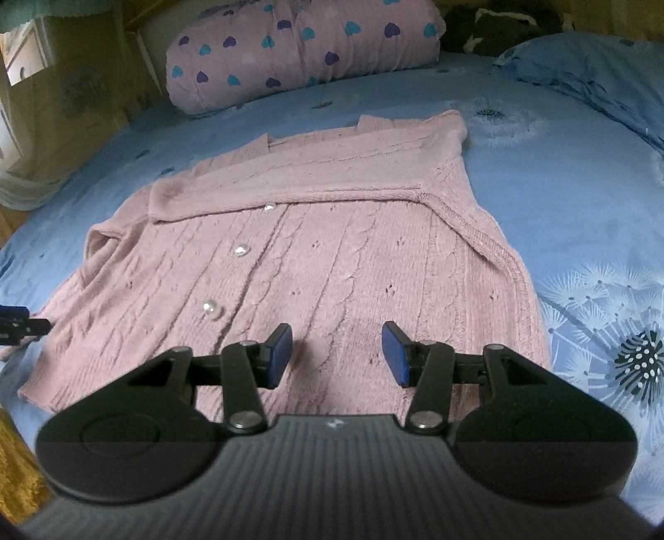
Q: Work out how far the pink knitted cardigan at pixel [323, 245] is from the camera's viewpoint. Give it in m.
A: The depth is 0.24 meters.
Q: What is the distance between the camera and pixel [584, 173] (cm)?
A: That's 23 centimeters.
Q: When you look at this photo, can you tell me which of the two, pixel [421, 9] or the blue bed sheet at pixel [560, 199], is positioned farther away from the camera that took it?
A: Pixel [421, 9], it's more distant.
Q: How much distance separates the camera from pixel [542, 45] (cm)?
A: Somewhere near 47 centimeters.
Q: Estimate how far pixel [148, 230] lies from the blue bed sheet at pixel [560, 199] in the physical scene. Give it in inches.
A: Approximately 18 inches.
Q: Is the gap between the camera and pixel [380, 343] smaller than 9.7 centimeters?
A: no
